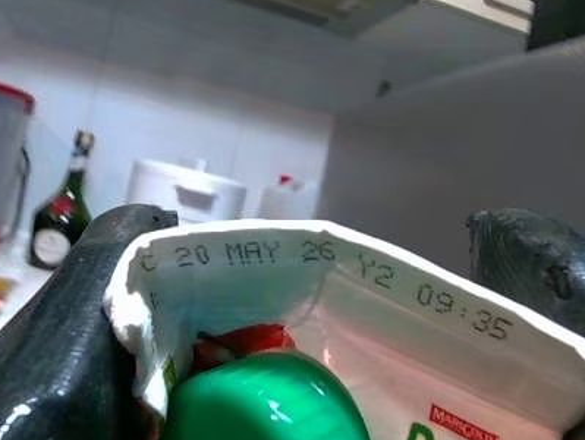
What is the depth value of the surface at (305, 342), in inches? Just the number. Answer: 3.0
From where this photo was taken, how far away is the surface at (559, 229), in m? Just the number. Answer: 0.080
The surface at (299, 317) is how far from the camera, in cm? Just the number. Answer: 7.6
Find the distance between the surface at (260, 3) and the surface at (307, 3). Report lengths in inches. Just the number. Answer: 4.2
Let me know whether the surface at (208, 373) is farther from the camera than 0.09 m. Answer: No.
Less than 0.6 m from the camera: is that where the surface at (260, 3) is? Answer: No.
